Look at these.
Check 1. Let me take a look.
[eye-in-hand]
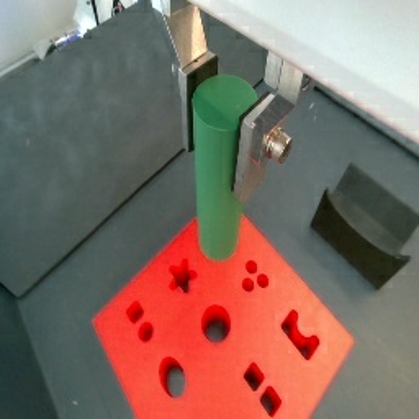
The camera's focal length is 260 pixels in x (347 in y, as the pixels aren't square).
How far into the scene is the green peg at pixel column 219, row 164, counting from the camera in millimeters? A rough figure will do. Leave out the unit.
137
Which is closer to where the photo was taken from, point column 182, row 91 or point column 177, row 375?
point column 182, row 91
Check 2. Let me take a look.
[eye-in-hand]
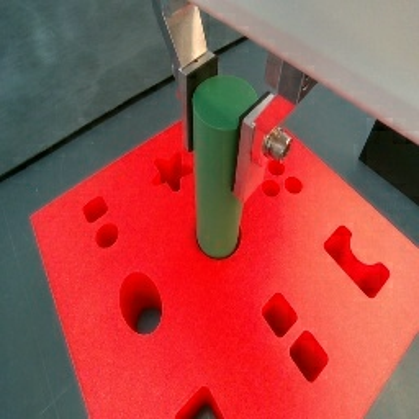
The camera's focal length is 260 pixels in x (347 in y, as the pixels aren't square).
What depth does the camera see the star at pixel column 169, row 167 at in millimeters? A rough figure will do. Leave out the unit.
245
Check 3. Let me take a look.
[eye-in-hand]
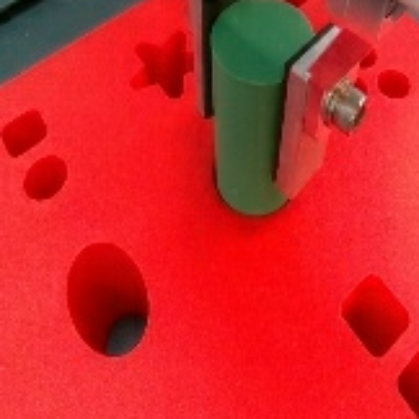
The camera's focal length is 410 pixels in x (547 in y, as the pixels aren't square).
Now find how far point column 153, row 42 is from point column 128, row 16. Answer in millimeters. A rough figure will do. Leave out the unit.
23
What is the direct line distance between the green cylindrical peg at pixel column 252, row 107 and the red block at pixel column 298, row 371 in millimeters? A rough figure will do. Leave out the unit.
65
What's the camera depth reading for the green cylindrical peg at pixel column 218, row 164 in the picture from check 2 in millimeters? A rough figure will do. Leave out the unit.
131
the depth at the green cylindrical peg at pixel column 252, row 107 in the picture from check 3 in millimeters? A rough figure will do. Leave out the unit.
122
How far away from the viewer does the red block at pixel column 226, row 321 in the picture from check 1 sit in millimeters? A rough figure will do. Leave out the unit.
339
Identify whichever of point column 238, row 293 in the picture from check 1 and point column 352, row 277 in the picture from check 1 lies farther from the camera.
point column 352, row 277 in the picture from check 1
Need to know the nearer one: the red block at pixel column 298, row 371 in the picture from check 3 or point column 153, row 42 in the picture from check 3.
red block at pixel column 298, row 371 in the picture from check 3
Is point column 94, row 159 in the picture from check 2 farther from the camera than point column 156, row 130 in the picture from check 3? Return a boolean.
true
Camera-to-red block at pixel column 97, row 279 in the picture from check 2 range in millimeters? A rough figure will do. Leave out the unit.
183
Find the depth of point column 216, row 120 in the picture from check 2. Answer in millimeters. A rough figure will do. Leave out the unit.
119
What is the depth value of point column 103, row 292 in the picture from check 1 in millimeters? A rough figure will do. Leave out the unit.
394
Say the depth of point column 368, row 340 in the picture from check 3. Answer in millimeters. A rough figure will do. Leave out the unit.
157
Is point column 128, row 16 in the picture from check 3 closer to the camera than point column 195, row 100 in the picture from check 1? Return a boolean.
false
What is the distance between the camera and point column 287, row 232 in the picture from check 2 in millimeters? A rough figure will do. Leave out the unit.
197
